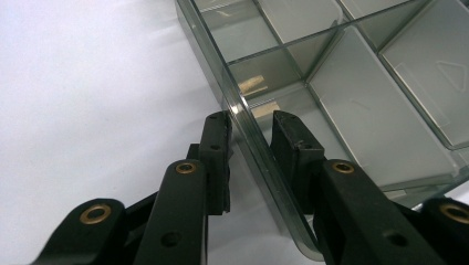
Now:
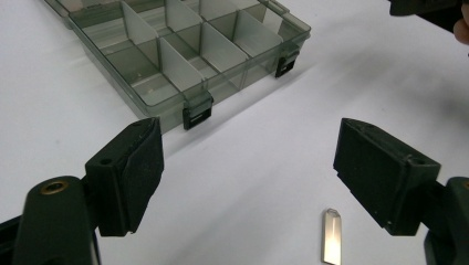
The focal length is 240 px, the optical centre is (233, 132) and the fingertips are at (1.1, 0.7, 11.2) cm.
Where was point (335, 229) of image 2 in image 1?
out of view
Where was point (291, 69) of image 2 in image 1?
out of view
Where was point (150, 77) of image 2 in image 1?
[284, 91]
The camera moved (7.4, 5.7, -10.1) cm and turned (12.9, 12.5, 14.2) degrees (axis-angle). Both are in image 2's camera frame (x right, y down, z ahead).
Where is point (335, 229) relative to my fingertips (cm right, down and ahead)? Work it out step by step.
Match in image 1: out of view, so can't triangulate
Depth by eye ~ 17.3 cm
Right of the camera ~ 7.5 cm
Down from the camera ~ 7.1 cm
Offset = (right, down, depth) - fingertips = (7.5, 7.1, 17.3) - (1.1, 0.7, 11.2) = (6.4, 6.4, 6.1) cm
Would closing now pinch that exact spot? no
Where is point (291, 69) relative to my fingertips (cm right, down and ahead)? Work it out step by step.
Match in image 1: out of view, so can't triangulate
Depth by eye ~ 26.4 cm
Right of the camera = (x - centre x) * depth / focal length = (291 - 233) * 26.4 / 240 = 6.4 cm
Down from the camera = (y - centre y) * depth / focal length = (69 - 132) * 26.4 / 240 = -6.9 cm
Offset = (right, down, depth) - fingertips = (6.4, -6.9, 26.4) - (1.1, 0.7, 11.2) = (5.3, -7.6, 15.2) cm
Would closing now pinch that exact spot? no
